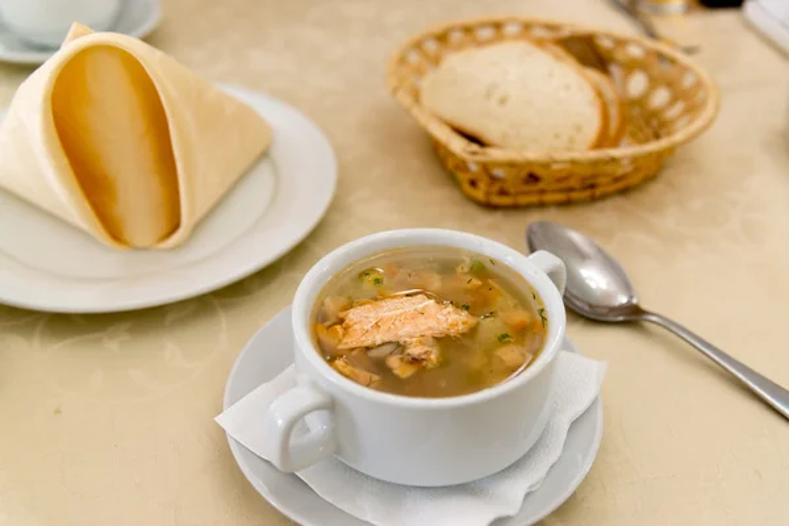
(1) Looking at this picture, how long is the salmon piece at (401, 321)?
Solution: About 59 mm.
(2) Any idea how wide the white ceramic soup bowl at (413, 418) is?
Solution: Roughly 107 mm.
(3) How far is the salmon piece at (401, 321) from me, looking through this camera?
Solution: It's about 512 mm away.
